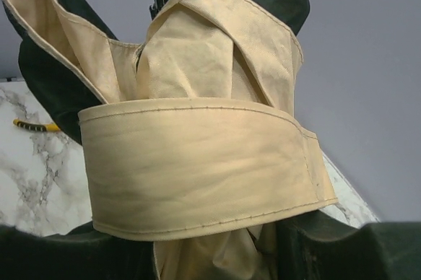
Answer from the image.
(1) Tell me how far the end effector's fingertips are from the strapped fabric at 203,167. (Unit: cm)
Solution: 6.7
